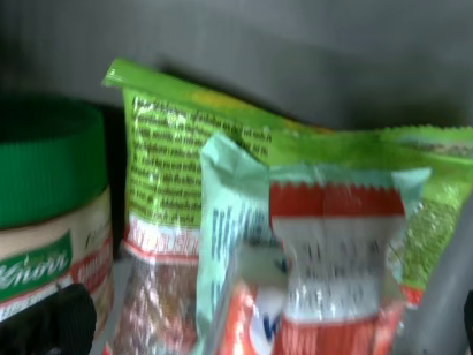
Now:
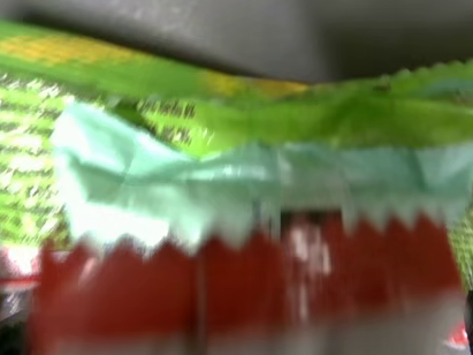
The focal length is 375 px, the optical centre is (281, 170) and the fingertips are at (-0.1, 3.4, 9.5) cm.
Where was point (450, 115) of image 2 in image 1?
[412, 155]
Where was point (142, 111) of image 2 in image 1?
[243, 136]
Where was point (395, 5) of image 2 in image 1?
[385, 89]
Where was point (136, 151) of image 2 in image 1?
[239, 161]
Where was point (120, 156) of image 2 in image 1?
[231, 163]
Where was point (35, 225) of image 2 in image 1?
[159, 204]
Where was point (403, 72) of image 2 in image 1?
[386, 128]
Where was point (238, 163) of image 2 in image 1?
[294, 171]
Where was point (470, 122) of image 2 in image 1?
[424, 160]
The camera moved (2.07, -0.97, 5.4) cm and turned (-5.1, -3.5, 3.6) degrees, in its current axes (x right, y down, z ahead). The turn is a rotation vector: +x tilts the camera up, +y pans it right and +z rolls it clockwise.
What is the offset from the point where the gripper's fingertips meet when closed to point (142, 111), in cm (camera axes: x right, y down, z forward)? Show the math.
Match in image 1: (243, 136)
Lens distortion: small
Without the rotation = (243, 136) rotated by (5.1, 3.5, -3.6) degrees = (263, 104)
Shift in x = 263 - 142 = 121 px
Pixels from centre = 263 - 281 = -18 px
Depth = (focal length * move right - pixels from centre * move ahead) / shift = (375 * 2.07 - (-18) * 5.4) / 121 = (776.25 - (-97.2)) / 121 = 873.45 / 121 = 7.2 cm
Right of the camera = (x - centre x) * depth / focal length = (142 - 281) * 7.2 / 375 = -2.7 cm
Down from the camera = (y - centre y) * depth / focal length = (111 - 170) * 7.2 / 375 = -1.1 cm
Offset = (right, down, depth) - fingertips = (-2.7, -1.1, 7.2) - (-0.1, 3.4, 9.5) = (-2.6, -4.5, -2.3) cm
If I closed now, would that point be between the fingertips? no
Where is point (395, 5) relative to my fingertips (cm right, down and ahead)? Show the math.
Match in image 1: (385, 89)
Lens distortion: small
Without the rotation = (385, 89) rotated by (5.1, 3.5, -3.6) degrees = (406, 44)
Shift in y = 44 - 5 = 39 px
Pixels from centre = 44 - 170 = -126 px
Depth = (focal length * move down - pixels from centre * move ahead) / shift = (375 * (-0.97) - (-126) * 5.4) / 39 = (-363.75 - (-680.4)) / 39 = 316.65 / 39 = 8.1 cm
Right of the camera = (x - centre x) * depth / focal length = (395 - 281) * 8.1 / 375 = 2.5 cm
Down from the camera = (y - centre y) * depth / focal length = (5 - 170) * 8.1 / 375 = -3.6 cm
Offset = (right, down, depth) - fingertips = (2.5, -3.6, 8.1) - (-0.1, 3.4, 9.5) = (2.6, -7.0, -1.4) cm
If I closed now, would that point be between the fingertips? no
